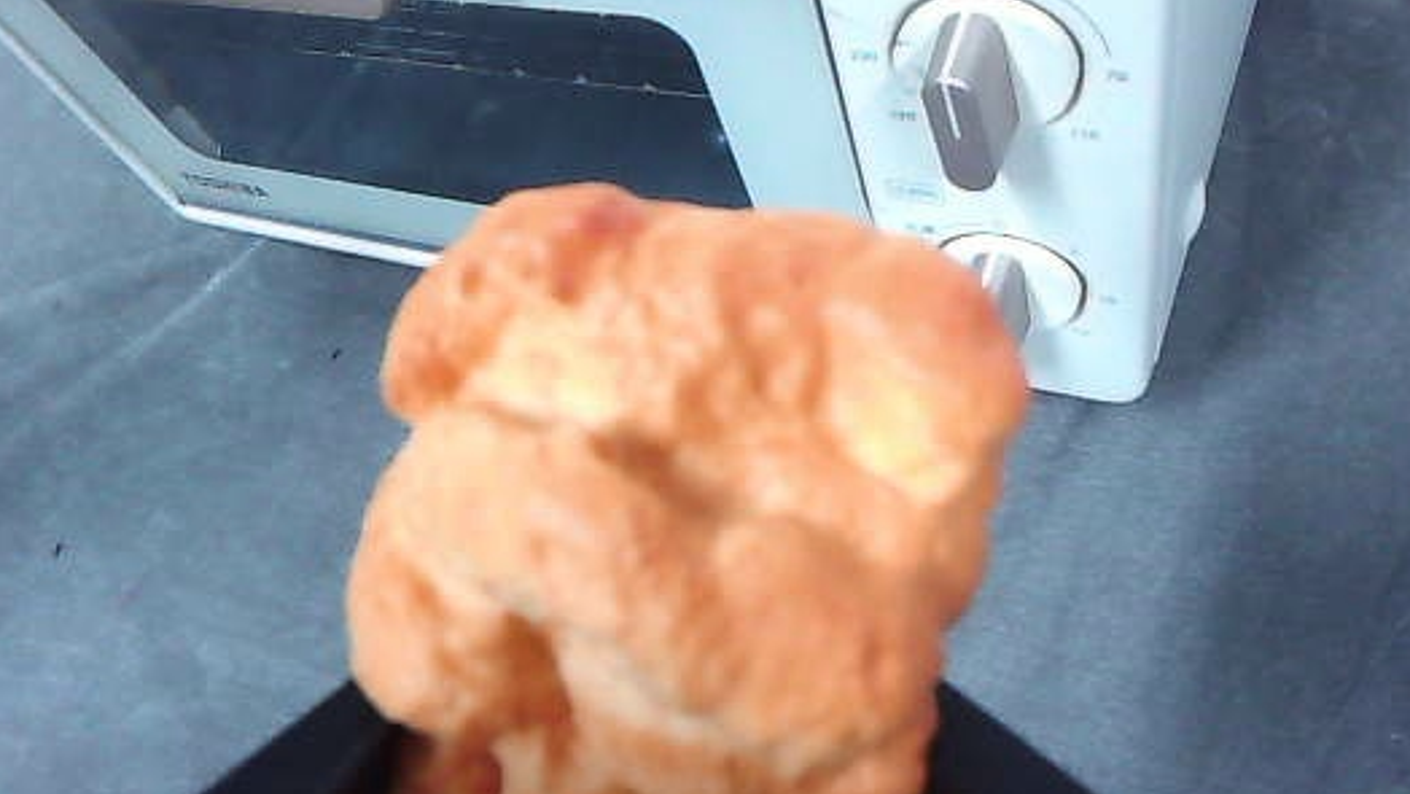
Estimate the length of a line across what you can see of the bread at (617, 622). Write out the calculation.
Physical span ≈ 4.3 cm
Endpoints: (351, 580), (941, 674)
Span in the image = sqrt((941 - 351)^2 + (674 - 580)^2) = 597 px
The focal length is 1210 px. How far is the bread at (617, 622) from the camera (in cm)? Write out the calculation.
Distance = focal length * physical span / span in the image = 1210 * 4.3 / 597 = 8.7 cm
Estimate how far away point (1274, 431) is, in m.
0.335
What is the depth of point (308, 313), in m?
0.473
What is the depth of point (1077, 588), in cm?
32.9
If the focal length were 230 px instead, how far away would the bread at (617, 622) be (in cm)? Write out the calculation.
Distance = focal length * physical span / span in the image = 230 * 4.3 / 597 = 1.7 cm
